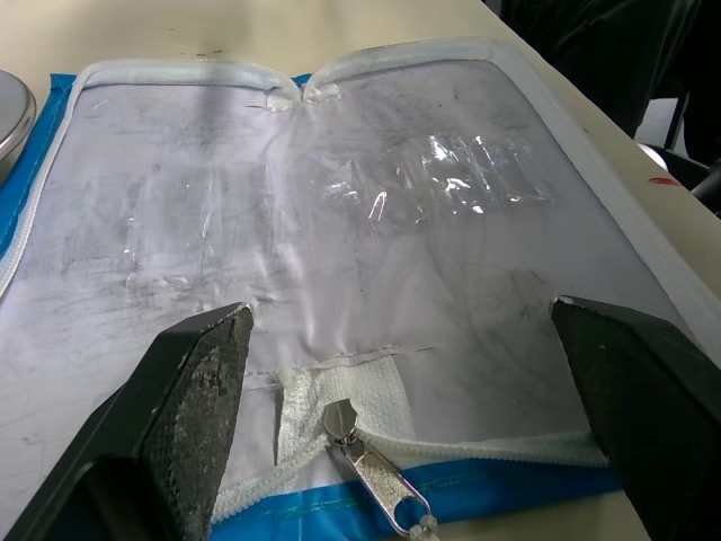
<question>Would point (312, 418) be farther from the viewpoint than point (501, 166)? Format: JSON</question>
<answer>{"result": false}</answer>
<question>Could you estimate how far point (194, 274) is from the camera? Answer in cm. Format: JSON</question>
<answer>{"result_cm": 11}</answer>
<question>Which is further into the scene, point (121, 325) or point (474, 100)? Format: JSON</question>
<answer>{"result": "point (474, 100)"}</answer>
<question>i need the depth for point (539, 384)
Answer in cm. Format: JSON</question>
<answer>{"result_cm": 9}</answer>
